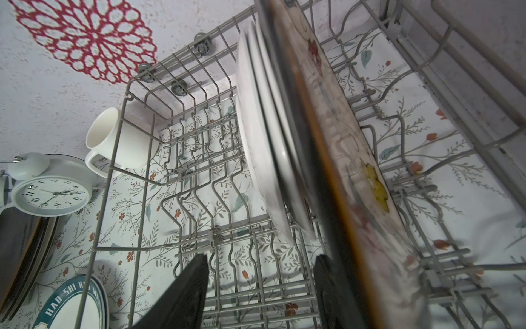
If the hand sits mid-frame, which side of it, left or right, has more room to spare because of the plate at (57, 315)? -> right
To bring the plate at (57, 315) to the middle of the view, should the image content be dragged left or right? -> right
